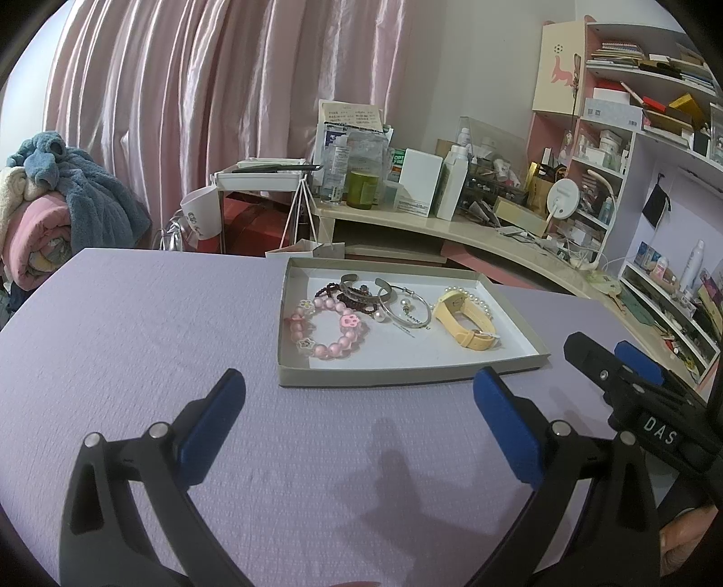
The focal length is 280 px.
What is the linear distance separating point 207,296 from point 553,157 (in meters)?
1.478

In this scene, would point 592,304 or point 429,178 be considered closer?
point 592,304

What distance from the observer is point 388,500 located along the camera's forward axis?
0.149 m

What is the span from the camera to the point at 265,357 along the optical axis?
0.240m

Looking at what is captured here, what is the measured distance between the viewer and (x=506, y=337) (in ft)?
1.063

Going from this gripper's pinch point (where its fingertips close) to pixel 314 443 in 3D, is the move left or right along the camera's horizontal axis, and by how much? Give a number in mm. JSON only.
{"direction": "left", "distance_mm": 33}

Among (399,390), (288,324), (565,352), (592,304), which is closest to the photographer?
(565,352)

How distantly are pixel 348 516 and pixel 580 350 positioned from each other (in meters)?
0.172

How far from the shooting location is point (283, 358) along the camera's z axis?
23.2 cm

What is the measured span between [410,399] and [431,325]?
0.382 feet

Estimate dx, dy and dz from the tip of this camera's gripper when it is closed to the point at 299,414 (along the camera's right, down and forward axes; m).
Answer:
(-0.047, 0.058, 0.067)

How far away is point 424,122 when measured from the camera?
35.93 inches

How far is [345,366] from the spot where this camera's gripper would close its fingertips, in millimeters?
121

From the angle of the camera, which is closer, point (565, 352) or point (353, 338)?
point (565, 352)

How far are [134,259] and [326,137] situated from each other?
59.0 centimetres

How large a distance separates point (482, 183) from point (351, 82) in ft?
2.050

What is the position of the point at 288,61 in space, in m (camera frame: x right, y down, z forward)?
(-0.242, -0.787, 0.663)

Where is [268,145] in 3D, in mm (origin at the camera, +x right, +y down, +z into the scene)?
(-317, -515, 819)

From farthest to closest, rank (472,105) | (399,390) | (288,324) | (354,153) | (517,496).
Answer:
(472,105), (354,153), (288,324), (399,390), (517,496)

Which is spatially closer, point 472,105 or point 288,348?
point 288,348

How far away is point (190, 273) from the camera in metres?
0.330

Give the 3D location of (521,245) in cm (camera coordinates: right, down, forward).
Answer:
(51.7, -15.8, 77.8)

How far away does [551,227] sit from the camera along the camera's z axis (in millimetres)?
879

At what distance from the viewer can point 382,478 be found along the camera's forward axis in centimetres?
16.2

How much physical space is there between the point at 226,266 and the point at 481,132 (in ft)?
3.549

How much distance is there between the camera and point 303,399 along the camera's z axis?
0.690ft

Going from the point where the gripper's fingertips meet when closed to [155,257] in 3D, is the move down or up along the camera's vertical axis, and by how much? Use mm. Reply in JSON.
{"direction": "up", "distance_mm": 94}
